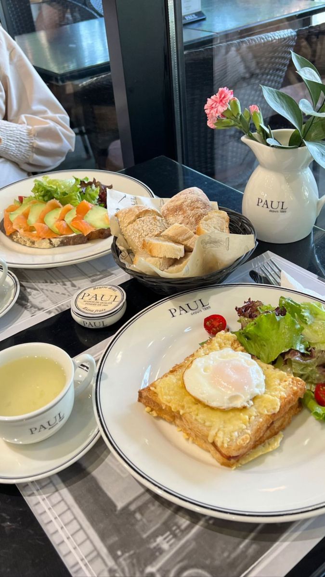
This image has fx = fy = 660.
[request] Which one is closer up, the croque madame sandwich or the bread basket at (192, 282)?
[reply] croque madame sandwich
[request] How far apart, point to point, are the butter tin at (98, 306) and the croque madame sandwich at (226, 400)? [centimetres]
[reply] 24.4
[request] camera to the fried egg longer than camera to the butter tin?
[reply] no
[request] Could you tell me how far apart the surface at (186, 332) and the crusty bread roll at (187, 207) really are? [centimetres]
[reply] 20.3
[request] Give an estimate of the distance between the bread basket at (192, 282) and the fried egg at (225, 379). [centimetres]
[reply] 17.6
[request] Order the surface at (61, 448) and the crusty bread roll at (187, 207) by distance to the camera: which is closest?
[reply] surface at (61, 448)
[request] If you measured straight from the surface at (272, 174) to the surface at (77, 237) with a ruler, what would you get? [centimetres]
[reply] 29.6
